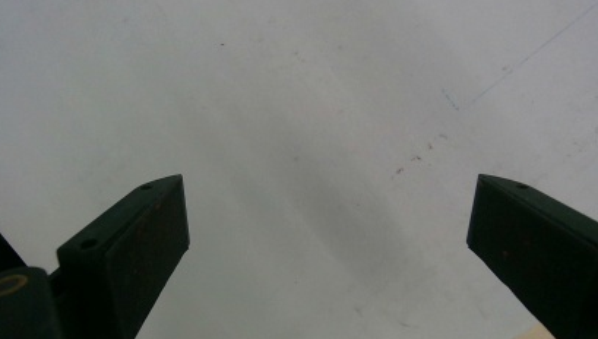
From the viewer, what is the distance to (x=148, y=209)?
0.07m

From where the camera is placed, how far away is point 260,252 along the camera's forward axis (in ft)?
0.59

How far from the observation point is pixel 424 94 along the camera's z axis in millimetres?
171

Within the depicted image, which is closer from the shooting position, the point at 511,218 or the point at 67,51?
the point at 511,218

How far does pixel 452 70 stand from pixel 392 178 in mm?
66

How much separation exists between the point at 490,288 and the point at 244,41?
0.632 ft

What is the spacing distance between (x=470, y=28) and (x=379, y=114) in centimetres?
6.6

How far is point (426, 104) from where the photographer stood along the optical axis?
17.2 centimetres

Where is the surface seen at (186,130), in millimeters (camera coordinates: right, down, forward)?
(-63, -22, 178)

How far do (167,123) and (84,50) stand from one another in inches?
2.47

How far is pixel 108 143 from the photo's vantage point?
0.593 feet

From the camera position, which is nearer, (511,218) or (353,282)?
(511,218)

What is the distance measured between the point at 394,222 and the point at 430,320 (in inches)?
2.35

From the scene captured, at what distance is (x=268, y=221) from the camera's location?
0.18 m

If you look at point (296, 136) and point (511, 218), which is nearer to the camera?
point (511, 218)

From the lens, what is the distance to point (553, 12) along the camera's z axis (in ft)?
0.54

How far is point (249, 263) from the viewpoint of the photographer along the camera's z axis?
0.18 meters

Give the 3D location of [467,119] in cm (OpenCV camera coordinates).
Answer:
(9.1, -2.7, 17.1)

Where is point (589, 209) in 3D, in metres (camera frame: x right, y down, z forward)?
(0.157, 0.022, 0.170)

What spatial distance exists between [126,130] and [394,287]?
175 mm

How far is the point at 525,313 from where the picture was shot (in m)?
0.17
